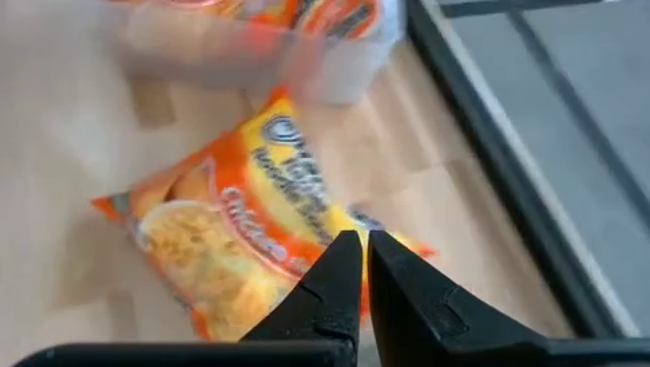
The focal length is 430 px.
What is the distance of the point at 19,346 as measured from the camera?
0.210m

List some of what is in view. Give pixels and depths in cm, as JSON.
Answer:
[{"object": "loose packet", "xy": [233, 236], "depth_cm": 21.9}]

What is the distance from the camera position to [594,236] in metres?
1.313

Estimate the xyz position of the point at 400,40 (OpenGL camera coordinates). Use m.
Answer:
(0.059, 0.110, -0.338)

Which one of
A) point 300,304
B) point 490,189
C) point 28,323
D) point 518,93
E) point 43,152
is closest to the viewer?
point 300,304

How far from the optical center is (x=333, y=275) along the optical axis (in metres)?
0.080

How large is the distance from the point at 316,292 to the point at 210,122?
22.6 cm

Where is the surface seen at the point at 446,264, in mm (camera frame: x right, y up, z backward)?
(73, -49, -265)

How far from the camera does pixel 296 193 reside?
228 mm

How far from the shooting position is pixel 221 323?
0.209m

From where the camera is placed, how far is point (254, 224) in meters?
0.221

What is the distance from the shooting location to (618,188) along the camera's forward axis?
1.409 metres

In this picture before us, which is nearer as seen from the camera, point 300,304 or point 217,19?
point 300,304

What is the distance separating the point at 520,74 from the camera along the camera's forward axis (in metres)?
1.552

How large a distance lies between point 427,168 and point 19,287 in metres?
0.241

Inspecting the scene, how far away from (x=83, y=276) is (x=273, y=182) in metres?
0.110

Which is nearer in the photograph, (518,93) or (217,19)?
(217,19)
